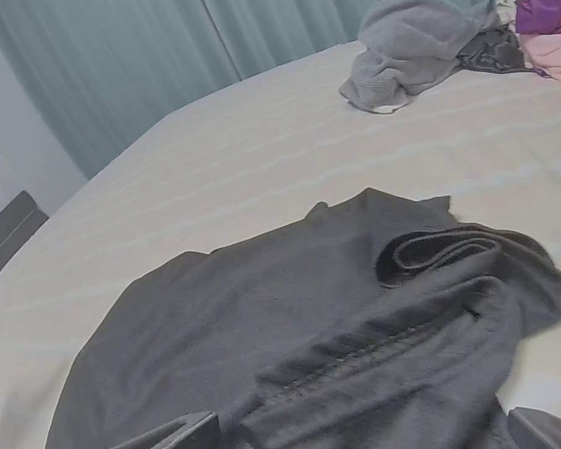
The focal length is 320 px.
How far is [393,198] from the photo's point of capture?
7.49 inches

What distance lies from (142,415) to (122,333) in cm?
9.2

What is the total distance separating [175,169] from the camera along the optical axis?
581 mm

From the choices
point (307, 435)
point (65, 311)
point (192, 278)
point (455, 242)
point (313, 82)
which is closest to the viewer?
point (307, 435)

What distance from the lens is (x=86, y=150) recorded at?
88.39 inches

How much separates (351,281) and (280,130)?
364 mm

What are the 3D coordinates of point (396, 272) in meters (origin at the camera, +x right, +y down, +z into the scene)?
(0.056, 0.023, 0.147)

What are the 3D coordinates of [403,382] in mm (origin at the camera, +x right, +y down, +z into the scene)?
(43, 58, 102)

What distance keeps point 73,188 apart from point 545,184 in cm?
284.4

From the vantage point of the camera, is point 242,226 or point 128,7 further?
point 128,7

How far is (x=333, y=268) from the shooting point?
17.8cm

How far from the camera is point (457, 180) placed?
21.2 centimetres

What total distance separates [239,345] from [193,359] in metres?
0.03

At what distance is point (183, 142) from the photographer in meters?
0.75

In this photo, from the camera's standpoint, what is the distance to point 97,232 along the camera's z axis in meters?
0.53

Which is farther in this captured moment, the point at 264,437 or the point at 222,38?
the point at 222,38

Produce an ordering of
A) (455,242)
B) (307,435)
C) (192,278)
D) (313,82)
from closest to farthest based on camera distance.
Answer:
(307,435)
(455,242)
(192,278)
(313,82)

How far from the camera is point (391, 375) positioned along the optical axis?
0.11 m

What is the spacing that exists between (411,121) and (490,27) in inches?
10.42

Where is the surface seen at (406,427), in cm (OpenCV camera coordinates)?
(4.2, 7.1, 9.1)

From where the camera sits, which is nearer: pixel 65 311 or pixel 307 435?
pixel 307 435

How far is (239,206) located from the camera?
13.22 inches

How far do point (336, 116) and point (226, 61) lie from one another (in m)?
1.45
